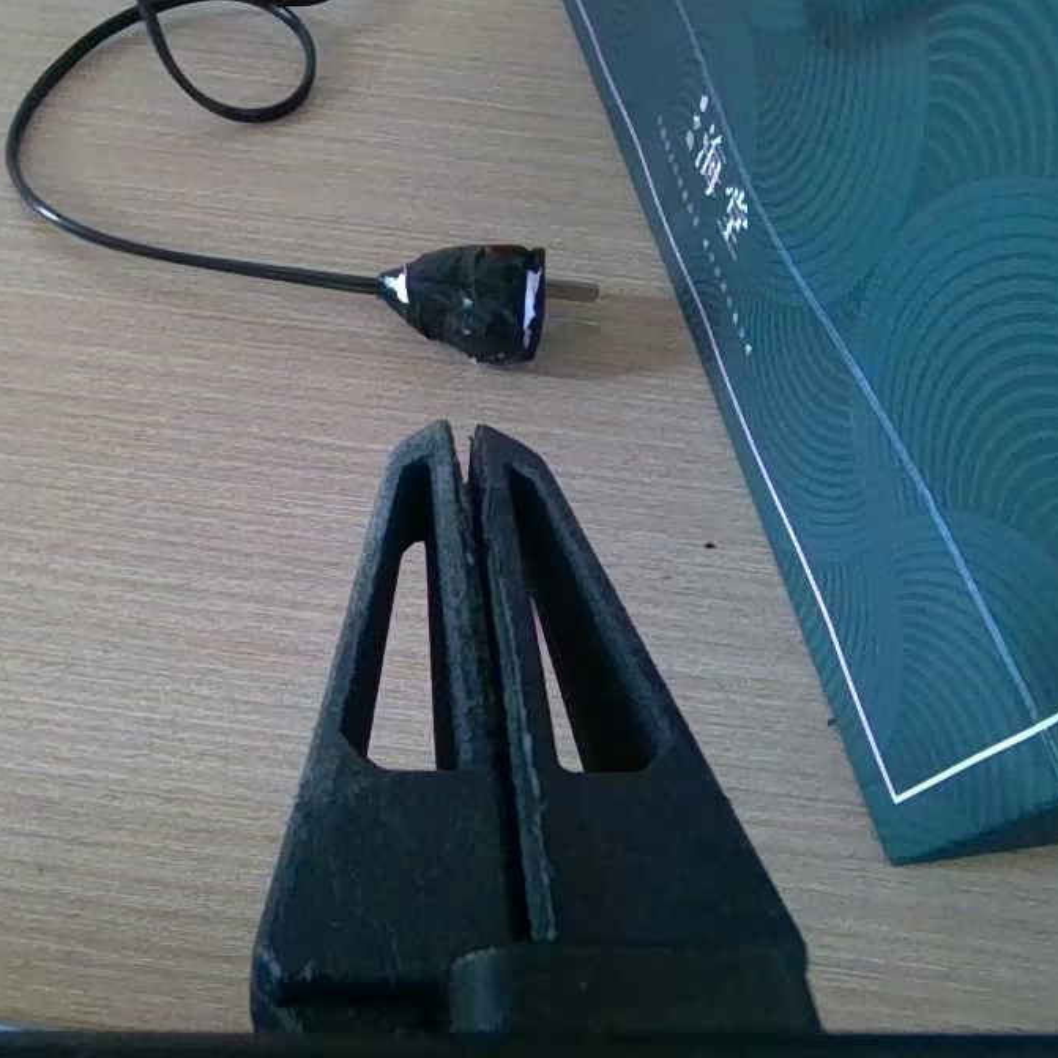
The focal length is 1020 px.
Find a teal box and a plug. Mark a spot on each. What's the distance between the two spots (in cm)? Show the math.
Teal box: pixel (1000, 141), depth ≈ 16.9 cm
Plug: pixel (469, 295), depth ≈ 26.9 cm
Offset in the image plane ≈ 8.1 cm
Depth offset = 26.9 - 16.9 = 10.0 cm
Total distance = sqrt(offset in the image plane^2 + depth offset^2) = sqrt(8.1^2 + 10.0^2) = 12.9 cm
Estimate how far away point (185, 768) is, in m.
0.226
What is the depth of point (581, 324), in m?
0.295
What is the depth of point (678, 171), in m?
0.285
